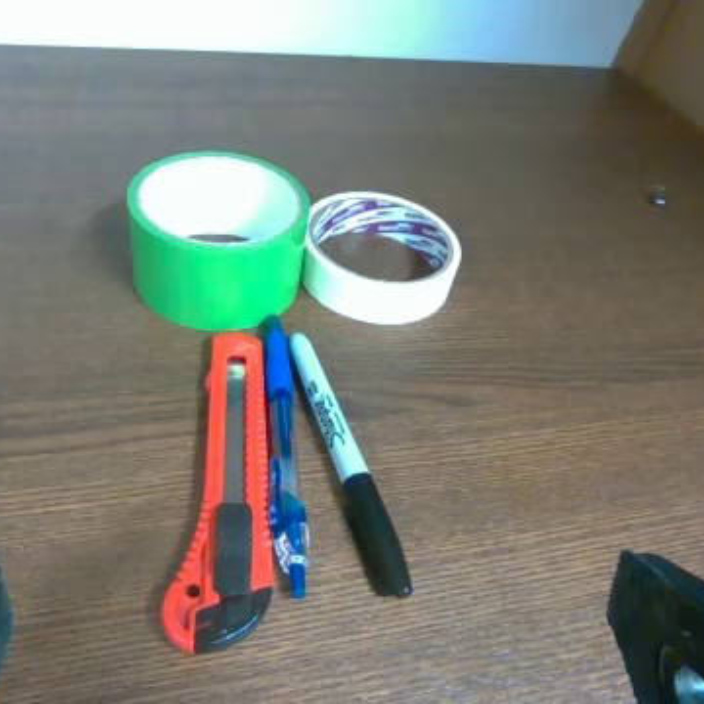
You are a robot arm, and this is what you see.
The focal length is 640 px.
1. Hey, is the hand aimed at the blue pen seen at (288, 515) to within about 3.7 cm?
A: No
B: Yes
A
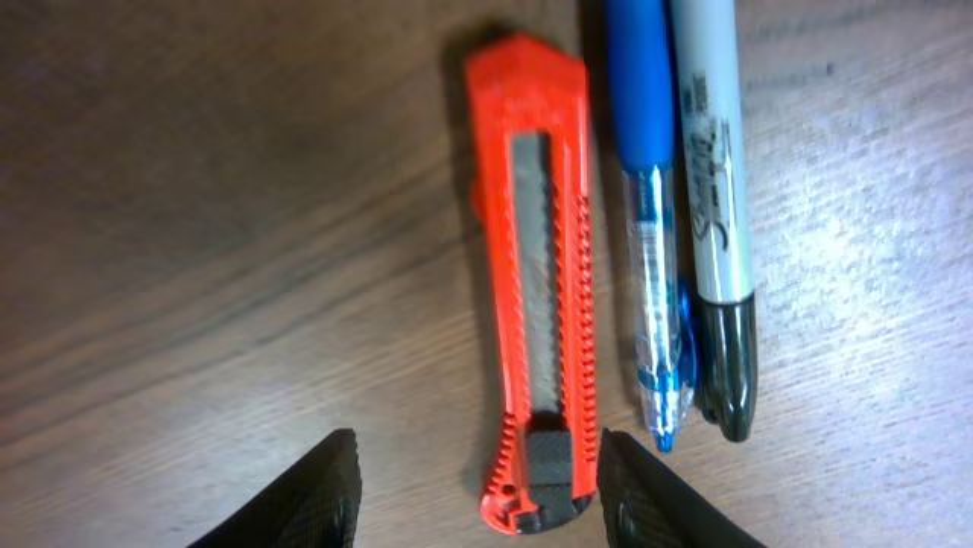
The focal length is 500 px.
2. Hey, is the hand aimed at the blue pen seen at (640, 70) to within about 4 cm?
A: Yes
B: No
B
